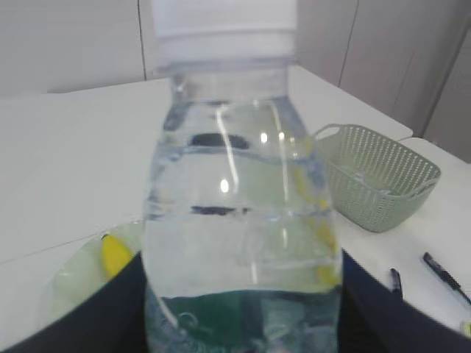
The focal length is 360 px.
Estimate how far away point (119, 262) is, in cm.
48.7
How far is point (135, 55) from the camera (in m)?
1.025
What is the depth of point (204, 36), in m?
0.121
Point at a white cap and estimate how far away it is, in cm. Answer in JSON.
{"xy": [195, 29], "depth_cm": 12.0}
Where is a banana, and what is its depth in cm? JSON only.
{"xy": [116, 255], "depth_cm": 49.3}
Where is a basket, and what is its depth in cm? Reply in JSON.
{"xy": [381, 180], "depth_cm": 70.6}
